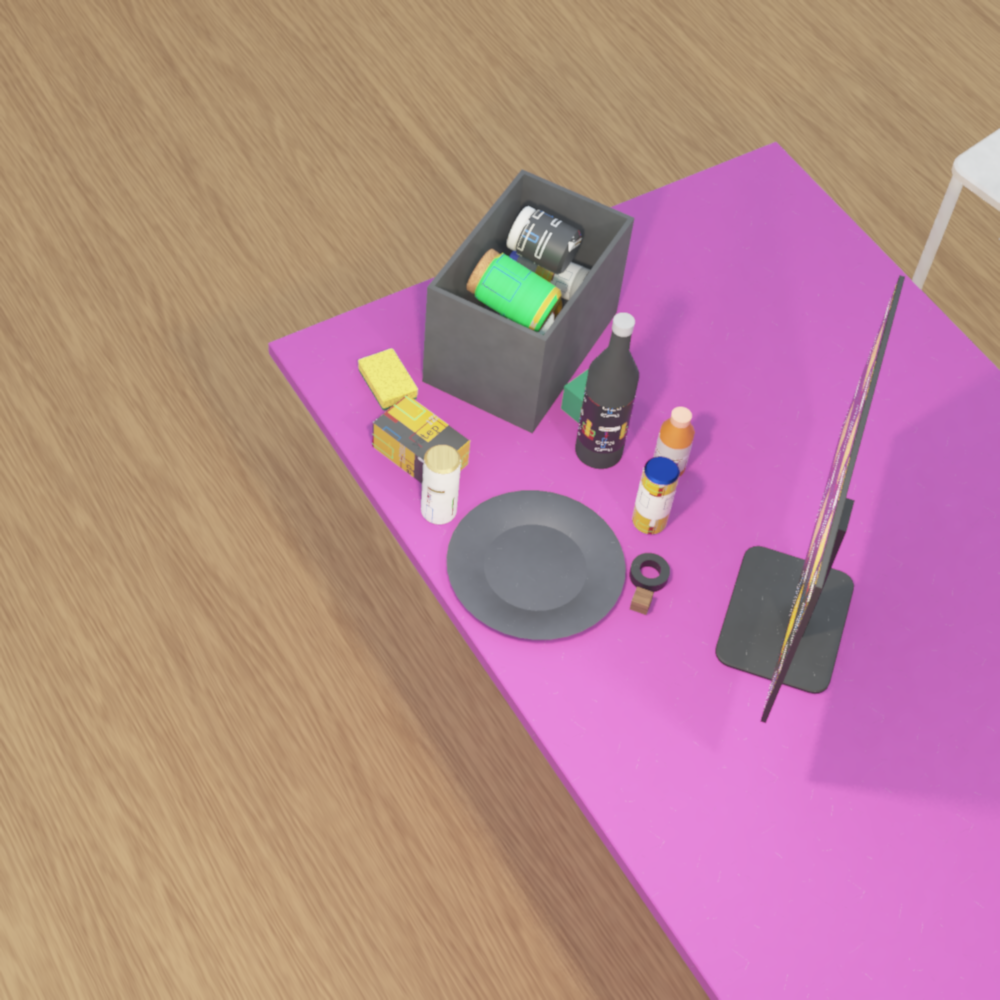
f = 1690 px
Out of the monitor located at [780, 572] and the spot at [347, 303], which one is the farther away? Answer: the spot at [347, 303]
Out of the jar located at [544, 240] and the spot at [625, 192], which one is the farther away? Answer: the spot at [625, 192]
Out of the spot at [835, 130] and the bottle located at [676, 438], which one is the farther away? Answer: the spot at [835, 130]
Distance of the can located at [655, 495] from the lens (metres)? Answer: 2.46 metres
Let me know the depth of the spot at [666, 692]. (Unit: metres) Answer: 2.39 metres
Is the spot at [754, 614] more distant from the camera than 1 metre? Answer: yes
